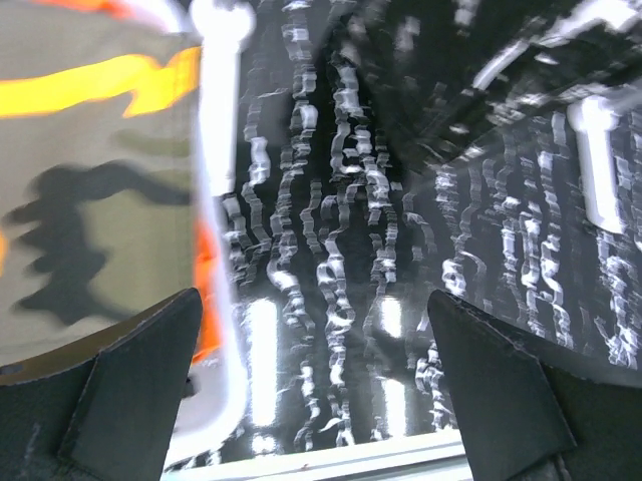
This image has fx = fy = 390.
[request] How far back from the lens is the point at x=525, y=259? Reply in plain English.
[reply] Looks like 21.2 inches.
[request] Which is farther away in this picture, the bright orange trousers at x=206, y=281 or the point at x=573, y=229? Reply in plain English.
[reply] The point at x=573, y=229 is more distant.
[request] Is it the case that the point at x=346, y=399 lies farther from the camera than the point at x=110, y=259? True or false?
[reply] true
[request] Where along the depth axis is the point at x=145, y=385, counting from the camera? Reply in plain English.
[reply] Looks like 3.9 inches.
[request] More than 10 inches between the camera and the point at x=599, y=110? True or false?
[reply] true
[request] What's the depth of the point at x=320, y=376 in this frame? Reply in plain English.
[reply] Close to 16.3 inches.
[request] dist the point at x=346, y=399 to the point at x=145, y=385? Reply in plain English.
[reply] 13.9 inches
